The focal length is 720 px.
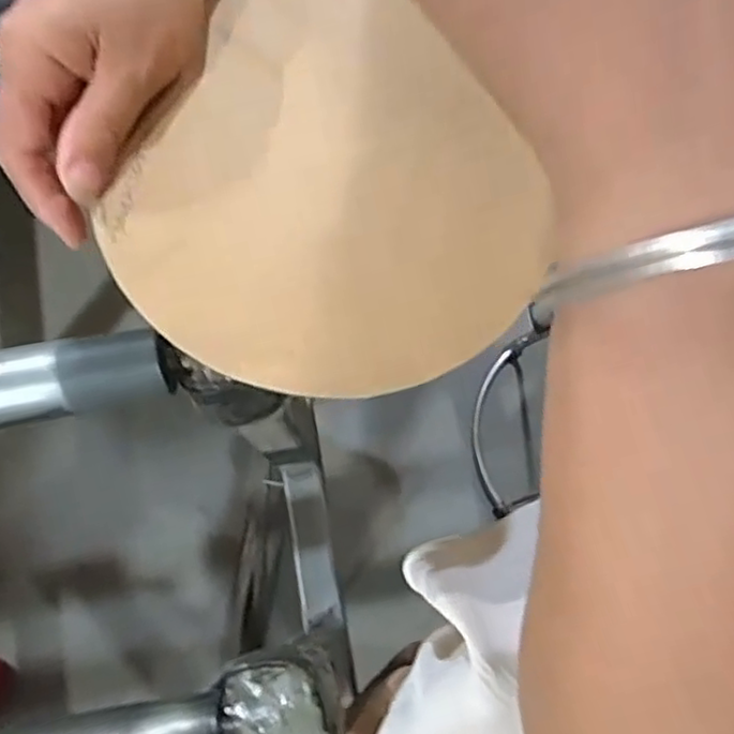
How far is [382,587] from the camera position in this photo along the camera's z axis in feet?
3.305

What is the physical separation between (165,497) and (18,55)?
0.848 m

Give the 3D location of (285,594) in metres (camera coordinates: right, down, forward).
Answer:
(-0.107, 0.301, 0.946)

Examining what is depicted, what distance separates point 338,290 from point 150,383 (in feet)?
0.478

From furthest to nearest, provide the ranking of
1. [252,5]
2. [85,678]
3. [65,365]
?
[85,678], [65,365], [252,5]

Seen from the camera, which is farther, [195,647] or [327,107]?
[195,647]

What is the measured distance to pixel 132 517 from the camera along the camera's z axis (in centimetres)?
103.6

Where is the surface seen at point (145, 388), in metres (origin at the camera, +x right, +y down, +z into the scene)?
(-0.118, 0.012, 0.389)

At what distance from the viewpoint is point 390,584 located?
100.8 cm

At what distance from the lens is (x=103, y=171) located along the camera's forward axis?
0.293m

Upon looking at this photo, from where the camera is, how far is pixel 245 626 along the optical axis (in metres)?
0.978

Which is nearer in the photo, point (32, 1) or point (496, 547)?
point (32, 1)

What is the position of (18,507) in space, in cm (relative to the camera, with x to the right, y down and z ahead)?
(-49.1, 19.9, 103.0)

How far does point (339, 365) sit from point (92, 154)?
127 mm

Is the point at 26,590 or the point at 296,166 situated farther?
the point at 26,590

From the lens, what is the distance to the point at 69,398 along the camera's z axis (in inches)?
15.04

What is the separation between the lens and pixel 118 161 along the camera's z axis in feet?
0.982

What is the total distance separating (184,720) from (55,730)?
0.205ft

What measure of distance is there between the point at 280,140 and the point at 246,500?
73.5 centimetres

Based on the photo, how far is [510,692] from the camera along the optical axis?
25.9cm

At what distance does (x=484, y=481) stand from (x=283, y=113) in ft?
2.643

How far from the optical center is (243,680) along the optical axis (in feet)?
1.154

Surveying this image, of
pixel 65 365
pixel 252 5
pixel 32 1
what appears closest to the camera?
pixel 32 1
